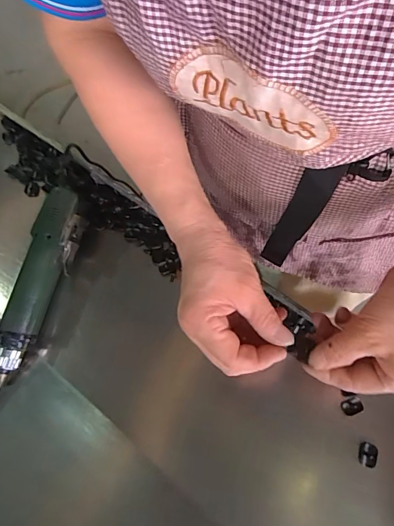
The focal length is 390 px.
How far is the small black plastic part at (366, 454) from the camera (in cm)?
36.1
